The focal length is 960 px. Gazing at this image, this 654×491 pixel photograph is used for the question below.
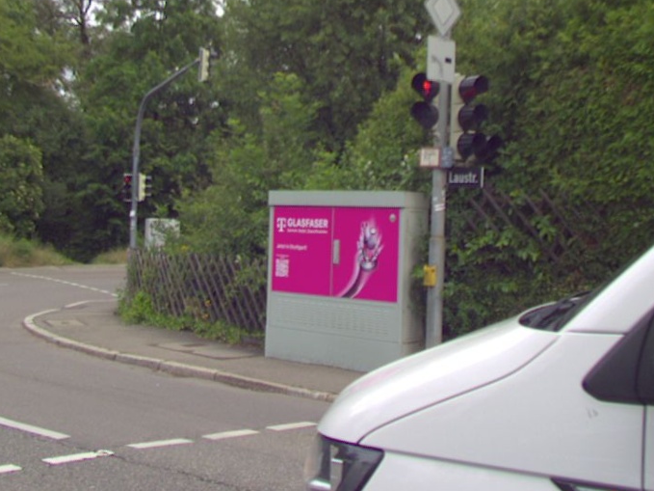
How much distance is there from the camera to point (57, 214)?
36035 mm

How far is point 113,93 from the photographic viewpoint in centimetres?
4157

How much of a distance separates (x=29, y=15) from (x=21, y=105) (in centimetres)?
474

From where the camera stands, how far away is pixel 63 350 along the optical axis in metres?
12.2

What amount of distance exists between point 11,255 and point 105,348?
19757 mm

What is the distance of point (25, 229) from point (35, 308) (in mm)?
15184

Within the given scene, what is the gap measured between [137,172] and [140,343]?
21137 millimetres

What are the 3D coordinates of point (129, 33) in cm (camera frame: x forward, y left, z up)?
(3961, 871, 869)

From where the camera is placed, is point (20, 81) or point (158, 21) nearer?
point (20, 81)

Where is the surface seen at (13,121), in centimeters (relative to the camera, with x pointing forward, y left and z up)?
(4085, 1417, 527)

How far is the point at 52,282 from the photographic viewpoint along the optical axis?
25447mm

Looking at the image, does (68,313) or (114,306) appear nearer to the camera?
(68,313)

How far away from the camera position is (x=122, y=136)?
36577 millimetres

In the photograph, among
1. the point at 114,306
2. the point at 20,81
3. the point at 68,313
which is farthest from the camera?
the point at 20,81

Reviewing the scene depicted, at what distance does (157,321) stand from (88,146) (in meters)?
25.7

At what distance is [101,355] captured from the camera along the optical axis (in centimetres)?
1144

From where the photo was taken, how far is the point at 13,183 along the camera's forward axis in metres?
32.8

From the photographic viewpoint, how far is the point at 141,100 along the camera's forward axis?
124 ft

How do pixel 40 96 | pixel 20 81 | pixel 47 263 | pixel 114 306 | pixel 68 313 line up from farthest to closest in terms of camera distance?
pixel 40 96
pixel 20 81
pixel 47 263
pixel 114 306
pixel 68 313

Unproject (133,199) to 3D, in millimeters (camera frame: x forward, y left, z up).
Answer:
(36240, 7766, 1725)

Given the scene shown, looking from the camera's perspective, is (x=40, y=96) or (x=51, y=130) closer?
(x=51, y=130)

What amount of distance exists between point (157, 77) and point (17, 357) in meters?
26.7

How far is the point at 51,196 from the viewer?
3496cm
